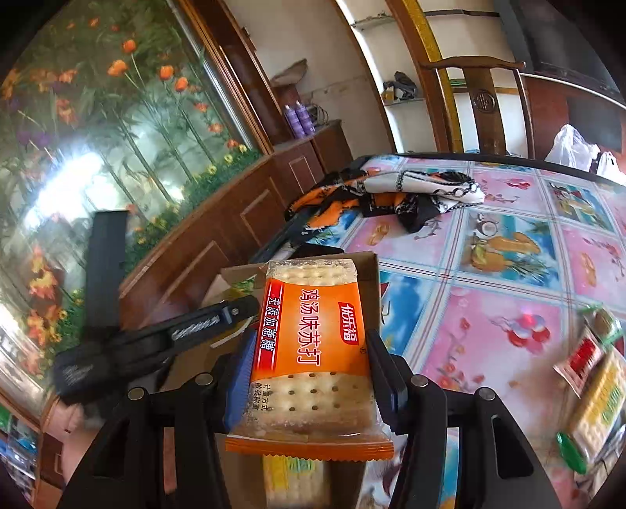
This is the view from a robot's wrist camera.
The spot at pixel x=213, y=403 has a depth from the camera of 6.7 centimetres.
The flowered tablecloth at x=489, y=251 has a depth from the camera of 21.7 centimetres.
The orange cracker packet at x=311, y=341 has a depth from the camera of 10.8 centimetres.
